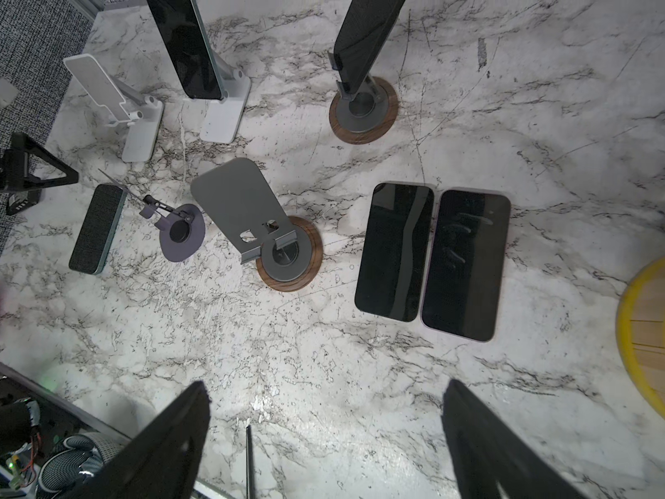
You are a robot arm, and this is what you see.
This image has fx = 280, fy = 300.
Prompt: From the end effector's own viewpoint, up or down to point at the black phone located at (181, 30)?
Response: up

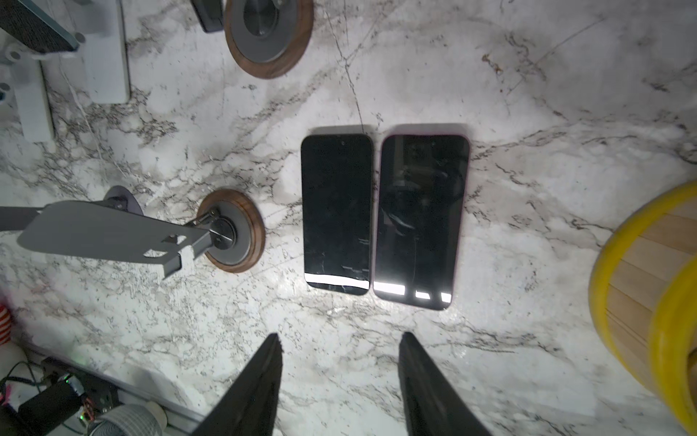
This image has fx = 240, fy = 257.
Prompt: From the end effector's own viewpoint, up or down to point at the black phone located at (335, 156)?
Response: up

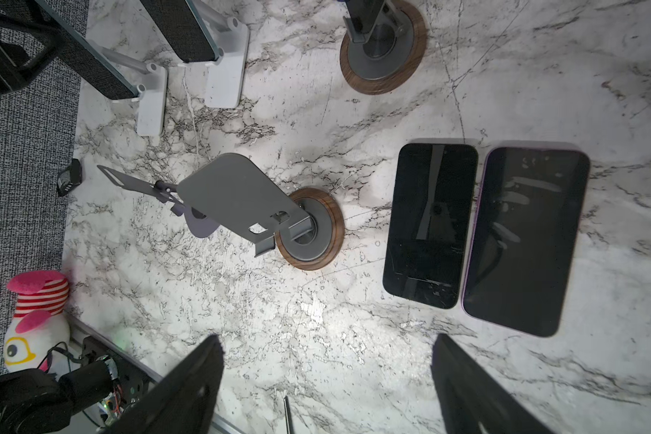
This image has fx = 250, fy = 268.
Prompt: From the end effector's own viewpoint, up or down to point at the black phone located at (436, 169)?
Response: up

